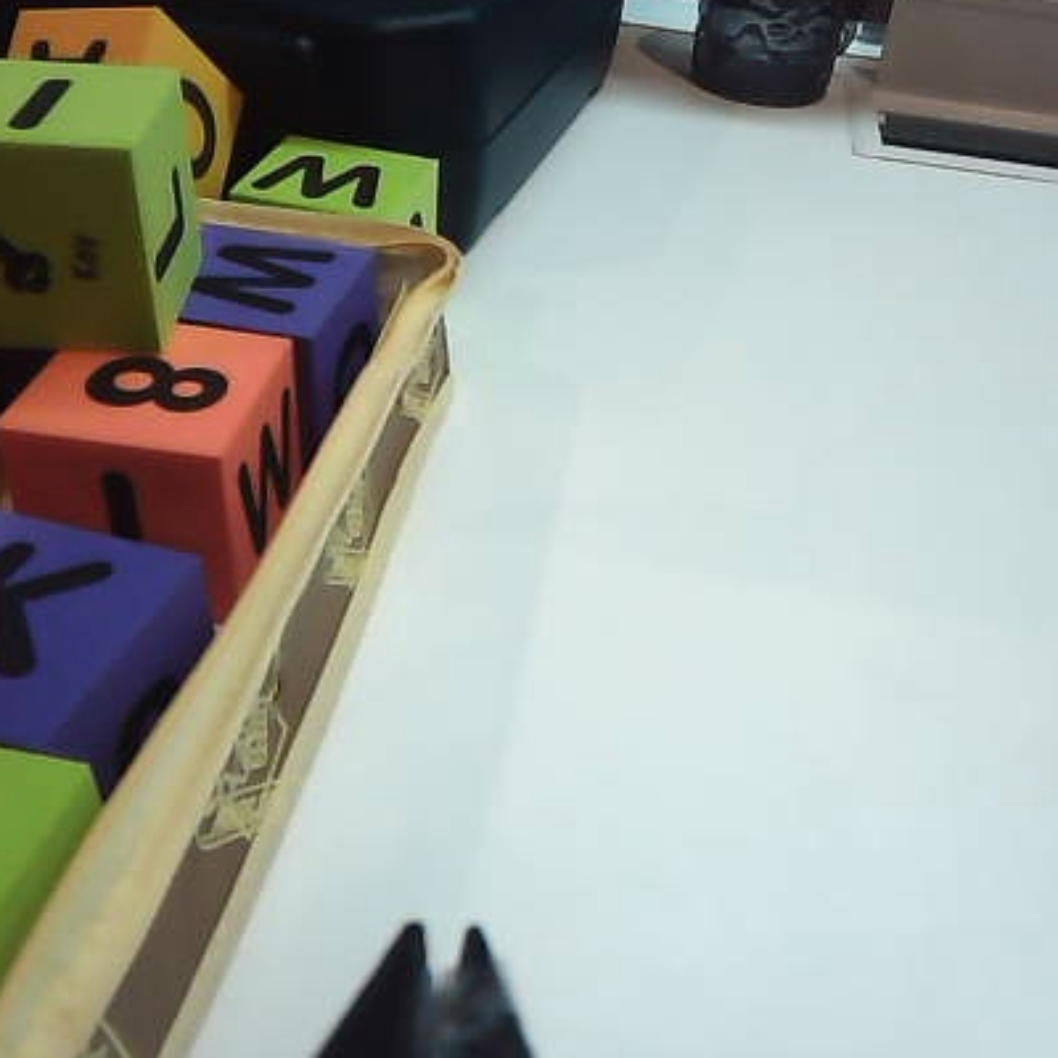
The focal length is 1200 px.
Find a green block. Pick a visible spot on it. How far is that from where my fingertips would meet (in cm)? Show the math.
Where the fingertips would meet: at (439, 973), depth ≈ 9.5 cm
Green block: at (46, 202), depth ≈ 26.3 cm
Forward = object depth − fingertip depth = 26.3 − 9.5 = 16.8 cm
Right of the fingertips ≈ -10.2 cm
Down from the fingertips ≈ -10.1 cm
Straight-line distance = √(forward² + right² + down²) = √(16.8² + (-10.2)² + (-10.1)²) = 22.1 cm
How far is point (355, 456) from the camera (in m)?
0.276
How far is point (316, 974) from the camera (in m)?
0.223
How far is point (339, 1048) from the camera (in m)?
0.080
